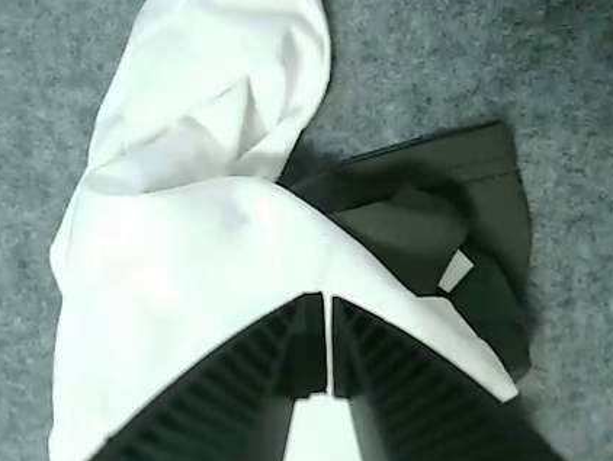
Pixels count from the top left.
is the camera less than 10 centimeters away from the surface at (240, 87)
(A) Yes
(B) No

(B)

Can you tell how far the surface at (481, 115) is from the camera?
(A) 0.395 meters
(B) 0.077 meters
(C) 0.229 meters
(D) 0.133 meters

(C)

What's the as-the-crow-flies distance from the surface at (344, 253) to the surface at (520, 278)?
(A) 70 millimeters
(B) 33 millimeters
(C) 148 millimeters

(A)

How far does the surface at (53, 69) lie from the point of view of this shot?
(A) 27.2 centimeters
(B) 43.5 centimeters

(A)

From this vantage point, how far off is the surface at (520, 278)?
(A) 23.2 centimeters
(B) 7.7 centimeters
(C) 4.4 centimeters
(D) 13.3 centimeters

(A)

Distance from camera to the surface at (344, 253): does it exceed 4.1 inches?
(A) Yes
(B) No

(A)

